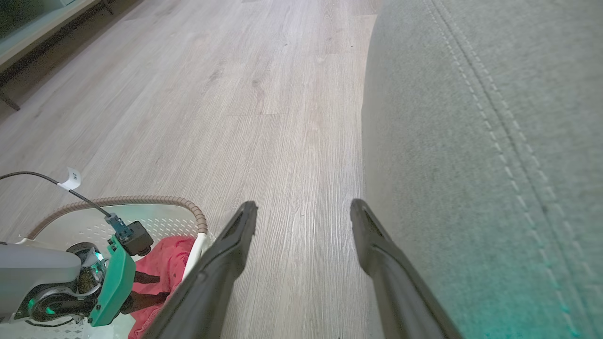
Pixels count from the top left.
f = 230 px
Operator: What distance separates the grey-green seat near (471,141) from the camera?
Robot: ~10.9 cm
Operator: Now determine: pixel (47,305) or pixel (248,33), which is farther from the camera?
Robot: pixel (248,33)
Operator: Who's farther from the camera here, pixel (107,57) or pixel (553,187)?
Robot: pixel (107,57)
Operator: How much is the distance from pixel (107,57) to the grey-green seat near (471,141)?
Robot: ~143.7 cm
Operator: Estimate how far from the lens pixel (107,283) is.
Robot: ~24.9 cm
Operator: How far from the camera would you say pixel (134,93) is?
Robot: ~82.0 cm
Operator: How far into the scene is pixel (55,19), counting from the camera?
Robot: ~95.3 cm
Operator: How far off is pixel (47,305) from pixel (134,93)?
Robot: ~80.1 cm
